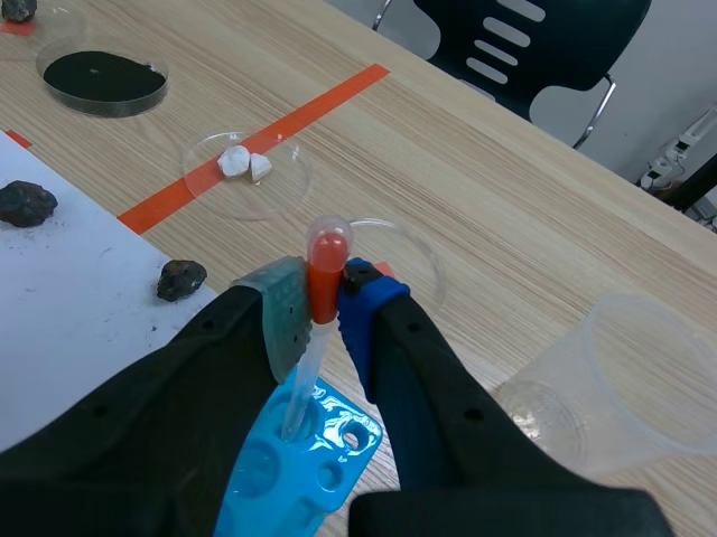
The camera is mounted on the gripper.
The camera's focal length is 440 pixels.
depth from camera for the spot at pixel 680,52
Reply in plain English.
Depth: 50 inches.
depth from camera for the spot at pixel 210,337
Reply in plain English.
Depth: 3 inches.
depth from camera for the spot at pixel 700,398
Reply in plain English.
Depth: 8 inches.
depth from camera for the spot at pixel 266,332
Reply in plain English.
Depth: 4 inches.
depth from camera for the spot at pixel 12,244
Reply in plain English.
Depth: 10 inches.
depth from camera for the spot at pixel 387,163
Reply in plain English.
Depth: 15 inches.
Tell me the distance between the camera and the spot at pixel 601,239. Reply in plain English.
Maybe 16 inches.
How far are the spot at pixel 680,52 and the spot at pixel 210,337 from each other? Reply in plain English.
Close to 65 inches.
